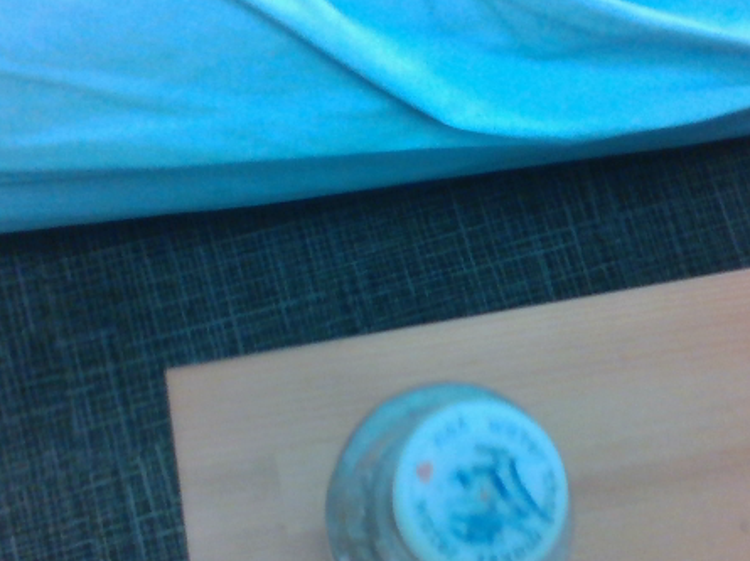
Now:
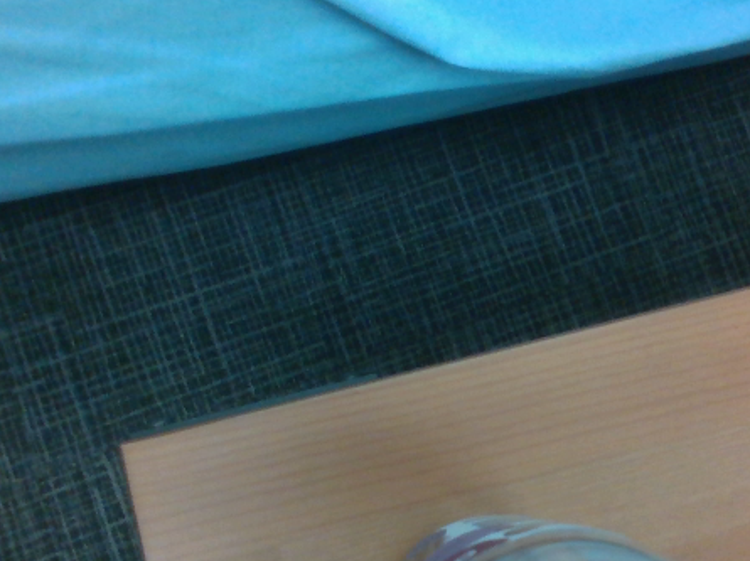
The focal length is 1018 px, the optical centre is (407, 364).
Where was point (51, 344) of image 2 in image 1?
[102, 355]
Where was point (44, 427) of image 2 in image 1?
[90, 427]
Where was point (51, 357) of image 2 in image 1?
[101, 366]
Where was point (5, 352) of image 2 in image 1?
[63, 359]
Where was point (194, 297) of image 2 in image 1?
[229, 321]
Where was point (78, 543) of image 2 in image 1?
[109, 532]
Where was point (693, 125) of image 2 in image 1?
[675, 201]
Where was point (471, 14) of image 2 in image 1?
[467, 87]
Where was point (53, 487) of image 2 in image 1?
[92, 481]
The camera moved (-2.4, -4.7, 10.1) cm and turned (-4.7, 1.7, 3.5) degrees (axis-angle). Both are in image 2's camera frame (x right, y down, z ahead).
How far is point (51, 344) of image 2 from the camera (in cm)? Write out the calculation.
Same point in image 1: (102, 355)
Lens distortion: small
Without the rotation = (102, 355) rotated by (4.7, -1.7, -3.5) degrees = (65, 291)
Parallax in y = 291 - 344 = -53 px
Pixels from centre = 291 - 364 = -73 px
Depth = (focal length × move down - pixels from centre × move ahead) / parallax = (1018 × (-4.7) - (-73) × 10.1) / (-53) = (-4784.6 - (-737.3)) / (-53) = -4047.3 / (-53) = 76.4 cm
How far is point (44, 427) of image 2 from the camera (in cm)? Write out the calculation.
Same point in image 1: (90, 427)
Lens distortion: small
Without the rotation = (90, 427) rotated by (4.7, -1.7, -3.5) degrees = (59, 364)
Parallax in y = 364 - 427 = -63 px
Pixels from centre = 364 - 364 = 0 px
Depth = (focal length × move down - pixels from centre × move ahead) / parallax = (1018 × (-4.7) - 0 × 10.1) / (-63) = (-4784.6 - 0) / (-63) = -4784.6 / (-63) = 75.9 cm
